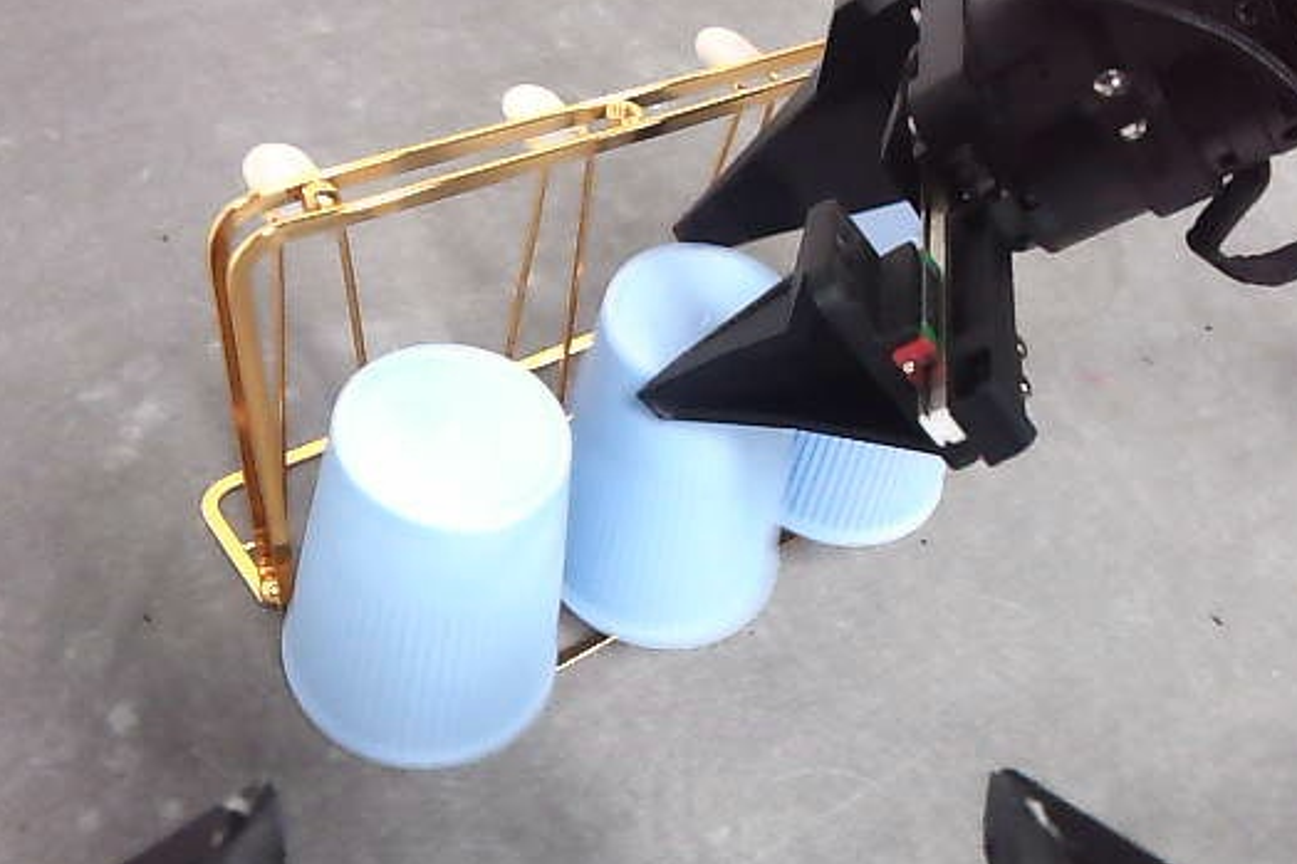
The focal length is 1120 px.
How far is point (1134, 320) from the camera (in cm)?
58.4
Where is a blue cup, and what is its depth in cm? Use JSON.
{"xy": [424, 607], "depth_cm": 27.1}
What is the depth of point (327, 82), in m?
0.563
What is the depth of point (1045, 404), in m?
0.536
